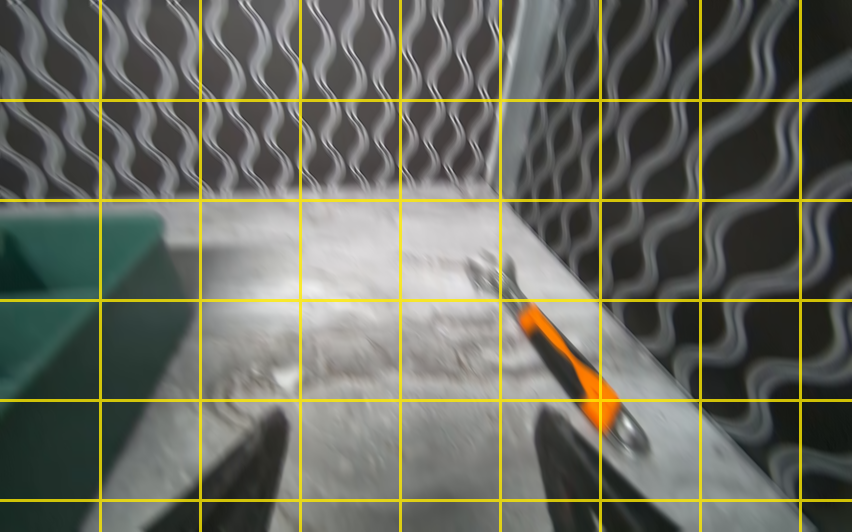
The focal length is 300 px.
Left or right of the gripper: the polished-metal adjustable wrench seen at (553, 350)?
right
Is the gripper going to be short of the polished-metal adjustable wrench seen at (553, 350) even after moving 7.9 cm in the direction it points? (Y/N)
Y
